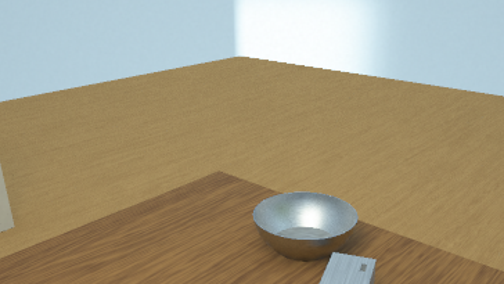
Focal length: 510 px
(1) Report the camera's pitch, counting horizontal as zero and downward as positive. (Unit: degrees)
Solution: 19°
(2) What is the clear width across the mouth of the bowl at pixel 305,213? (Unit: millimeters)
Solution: 103 mm
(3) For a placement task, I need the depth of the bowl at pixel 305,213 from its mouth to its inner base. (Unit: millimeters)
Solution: 33 mm
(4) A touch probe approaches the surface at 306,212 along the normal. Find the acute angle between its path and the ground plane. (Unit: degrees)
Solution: 34°
